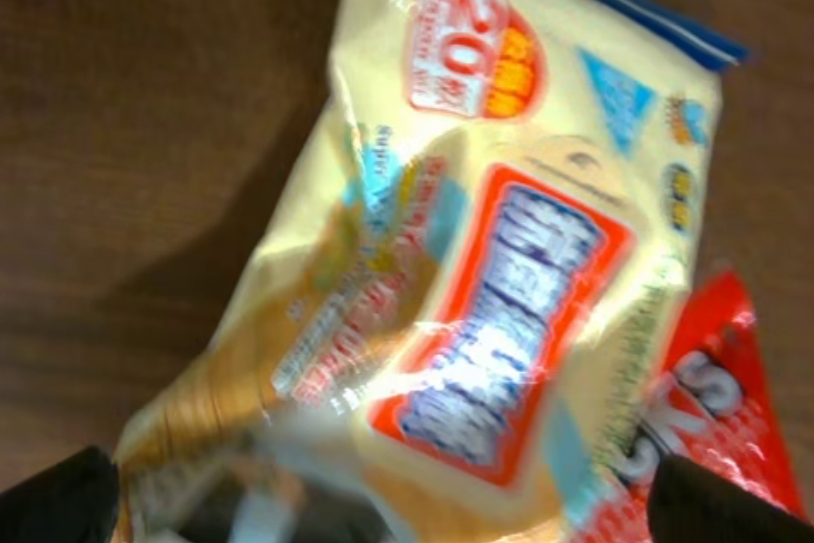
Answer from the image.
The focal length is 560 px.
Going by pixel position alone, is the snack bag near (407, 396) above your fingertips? Yes.
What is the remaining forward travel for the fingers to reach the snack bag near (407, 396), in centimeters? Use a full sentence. For the fingertips to be even with the snack bag near (407, 396), the arm must advance 4.6 cm.
